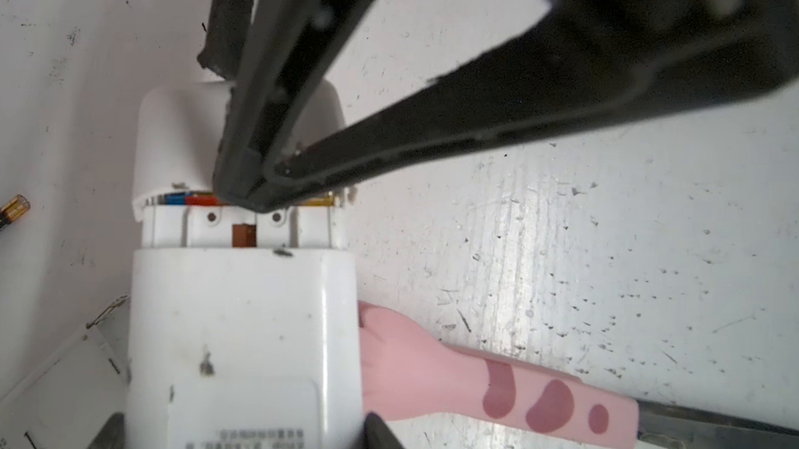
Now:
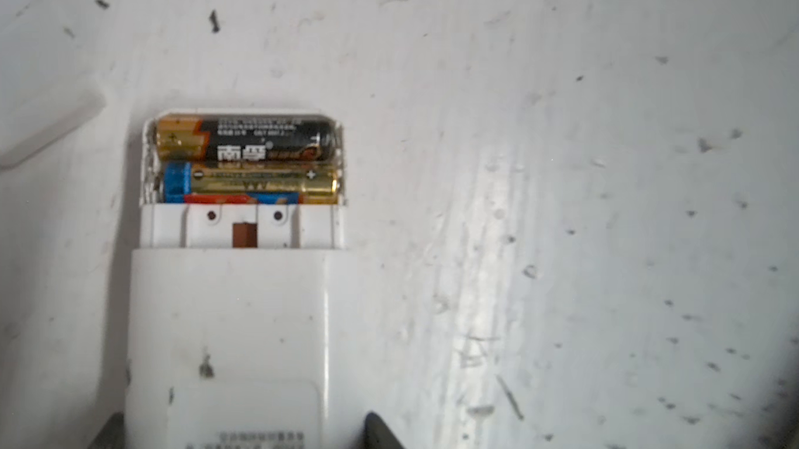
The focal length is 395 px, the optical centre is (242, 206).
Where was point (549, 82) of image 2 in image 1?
[487, 157]
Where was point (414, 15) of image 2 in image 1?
hidden
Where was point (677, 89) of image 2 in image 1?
[559, 160]
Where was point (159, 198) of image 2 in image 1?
moved
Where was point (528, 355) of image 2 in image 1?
[473, 298]
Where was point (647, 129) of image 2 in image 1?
[541, 182]
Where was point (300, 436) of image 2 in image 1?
moved
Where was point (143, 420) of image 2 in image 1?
moved
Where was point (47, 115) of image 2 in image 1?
hidden
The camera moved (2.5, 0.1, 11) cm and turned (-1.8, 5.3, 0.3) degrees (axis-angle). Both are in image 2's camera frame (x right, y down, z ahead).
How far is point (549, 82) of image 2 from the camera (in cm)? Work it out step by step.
In image 1: (487, 157)
Lens distortion: small
With the camera's turn undone = (487, 157) rotated by (1.8, -5.3, -0.3) degrees = (440, 146)
Disparity in x = 440 - 549 = -109 px
Pixels from centre = 440 - 242 = 198 px
Depth = (focal length * move right - pixels from centre * move ahead) / disparity = (395 * 2.5 - 198 * 11) / (-109) = (987.5 - 2178) / (-109) = -1190.5 / (-109) = 10.9 cm
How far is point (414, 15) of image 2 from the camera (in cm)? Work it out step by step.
In image 1: hidden, so can't triangulate
Depth: about 11.4 cm
